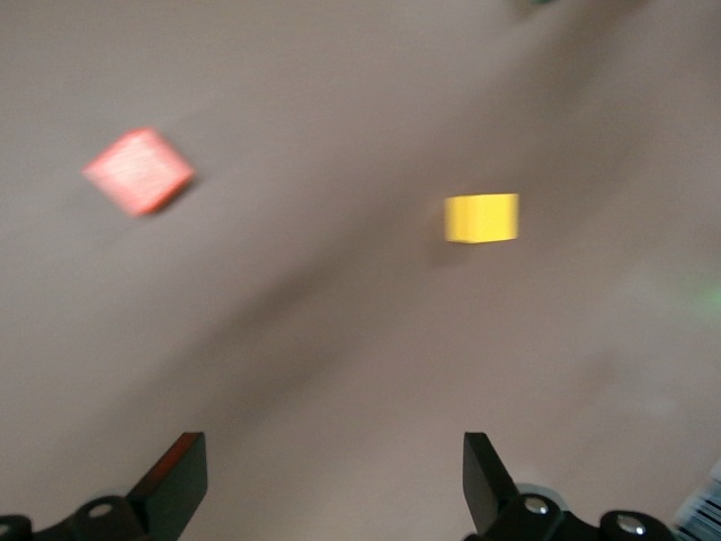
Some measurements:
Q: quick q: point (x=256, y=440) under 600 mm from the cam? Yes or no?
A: yes
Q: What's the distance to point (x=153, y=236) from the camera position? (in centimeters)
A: 38.9 cm.
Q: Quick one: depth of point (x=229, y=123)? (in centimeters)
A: About 39.9 cm from the camera.
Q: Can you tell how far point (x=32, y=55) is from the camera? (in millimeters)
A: 342 mm.
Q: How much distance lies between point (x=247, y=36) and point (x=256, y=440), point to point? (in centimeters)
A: Close to 39.0 cm.
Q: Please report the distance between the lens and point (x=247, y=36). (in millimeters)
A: 396 mm from the camera.
